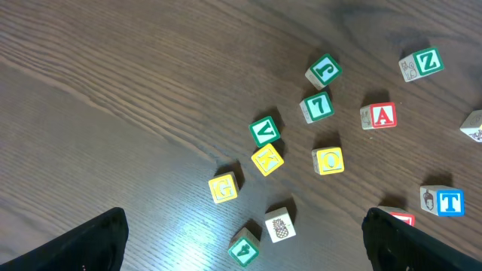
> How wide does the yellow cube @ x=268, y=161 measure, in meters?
Just about 0.029 m.
